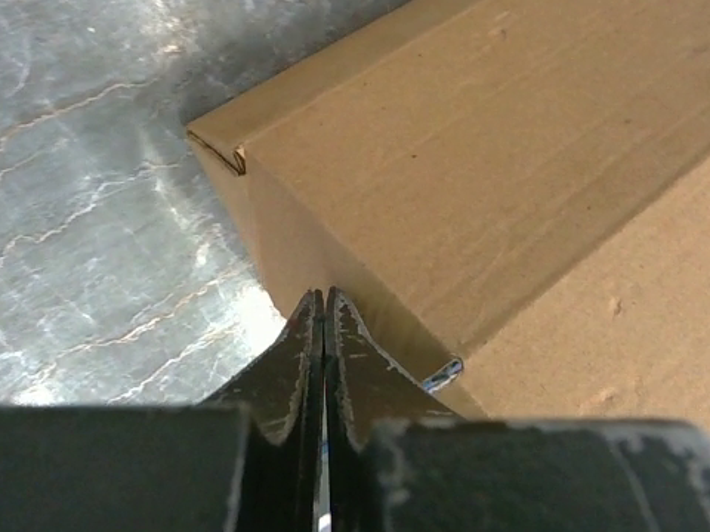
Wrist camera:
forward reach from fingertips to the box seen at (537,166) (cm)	2.8
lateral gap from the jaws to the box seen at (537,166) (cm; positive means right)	5.7
